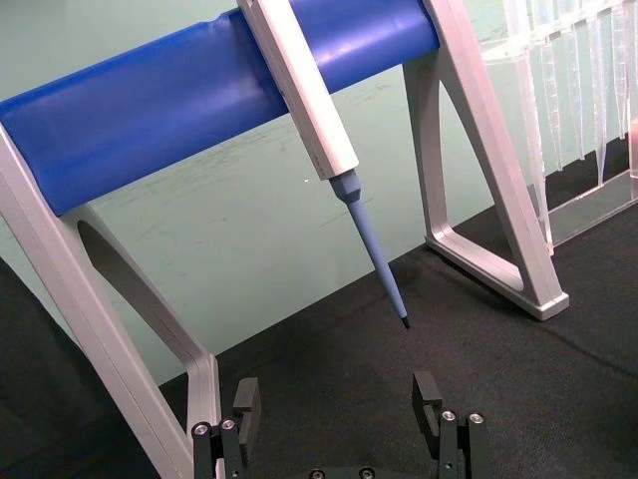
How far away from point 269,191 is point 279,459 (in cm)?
47.7

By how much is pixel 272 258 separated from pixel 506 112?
555 mm

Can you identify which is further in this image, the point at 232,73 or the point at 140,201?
the point at 140,201

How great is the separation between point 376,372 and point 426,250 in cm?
16.9

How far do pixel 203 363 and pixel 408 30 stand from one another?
1.101ft

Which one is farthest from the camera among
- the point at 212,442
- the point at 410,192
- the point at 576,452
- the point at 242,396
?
the point at 410,192

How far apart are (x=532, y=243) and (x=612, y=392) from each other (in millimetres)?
103

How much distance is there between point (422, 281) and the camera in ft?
1.288

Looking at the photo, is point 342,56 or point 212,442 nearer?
point 212,442

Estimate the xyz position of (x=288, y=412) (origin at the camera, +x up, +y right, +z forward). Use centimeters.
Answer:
(-14.1, -2.5, 30.8)

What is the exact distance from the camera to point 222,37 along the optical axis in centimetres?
22.9

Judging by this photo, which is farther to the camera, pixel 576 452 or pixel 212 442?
pixel 576 452

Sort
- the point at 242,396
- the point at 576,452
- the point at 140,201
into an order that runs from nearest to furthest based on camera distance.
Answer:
the point at 242,396 → the point at 576,452 → the point at 140,201

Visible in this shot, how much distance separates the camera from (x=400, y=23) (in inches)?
9.86

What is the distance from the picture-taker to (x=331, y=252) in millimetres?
764

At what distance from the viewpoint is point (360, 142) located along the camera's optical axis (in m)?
0.718

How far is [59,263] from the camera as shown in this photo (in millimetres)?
224

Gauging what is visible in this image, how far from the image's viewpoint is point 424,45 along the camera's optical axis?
0.842 feet

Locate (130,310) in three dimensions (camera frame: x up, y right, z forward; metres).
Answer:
(-0.133, -0.327, 0.671)

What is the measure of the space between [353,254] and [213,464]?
0.653 meters

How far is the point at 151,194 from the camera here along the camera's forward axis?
2.053 ft

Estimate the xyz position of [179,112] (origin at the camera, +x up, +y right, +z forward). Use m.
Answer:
(0.072, -0.083, 0.231)

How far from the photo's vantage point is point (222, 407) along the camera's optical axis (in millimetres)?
345
